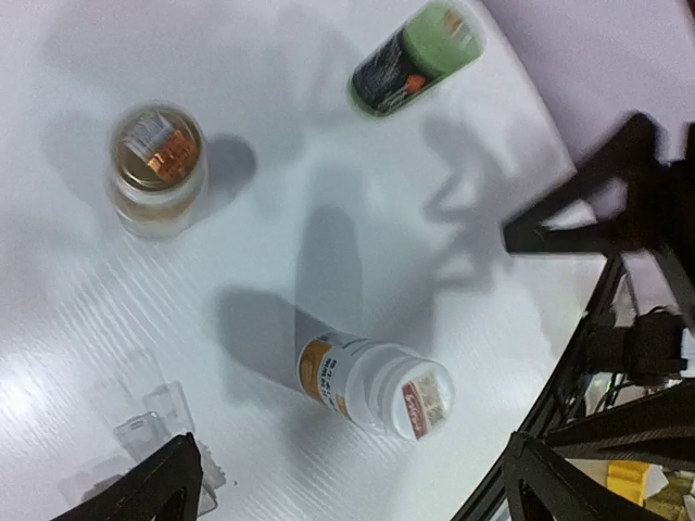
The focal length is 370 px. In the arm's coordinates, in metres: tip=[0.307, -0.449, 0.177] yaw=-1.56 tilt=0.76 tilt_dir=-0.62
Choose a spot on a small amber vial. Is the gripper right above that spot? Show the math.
Small amber vial: at (158, 183)
Spot straight below the gripper: (230, 383)
Offset right in the image: about -0.052 m
Offset up in the image: about 0.093 m
Image right, in the arm's axes = (cos(yaw), sin(yaw)) = (cos(-1.56), sin(-1.56)) = (0.011, -1.000)
Image up, in the arm's axes = (-sin(yaw), cos(yaw)) = (1.000, 0.011)
Move = offset right * image right + offset up * image up = -0.052 * (0.011, -1.000) + 0.093 * (1.000, 0.011) = (0.092, 0.053) m
New position = tip + move = (0.307, -0.449) + (0.092, 0.053) = (0.399, -0.396) m
Distance to move = sqrt(0.092^2 + 0.053^2) = 0.106 m
Lined up (within 0.02 m)? 0.106 >= 0.02, so no
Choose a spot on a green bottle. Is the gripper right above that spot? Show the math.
Green bottle: at (438, 42)
Spot straight below the gripper: (230, 383)
Offset right in the image: about 0.094 m
Offset up in the image: about 0.210 m
Image right, in the arm's axes = (cos(yaw), sin(yaw)) = (cos(-1.56), sin(-1.56)) = (0.011, -1.000)
Image up, in the arm's axes = (-sin(yaw), cos(yaw)) = (1.000, 0.011)
Move = offset right * image right + offset up * image up = 0.094 * (0.011, -1.000) + 0.210 * (1.000, 0.011) = (0.211, -0.092) m
New position = tip + move = (0.307, -0.449) + (0.211, -0.092) = (0.518, -0.541) m
Distance to move = sqrt(0.211^2 + (-0.092)^2) = 0.230 m
Lined up (within 0.02 m)? 0.230 >= 0.02, so no
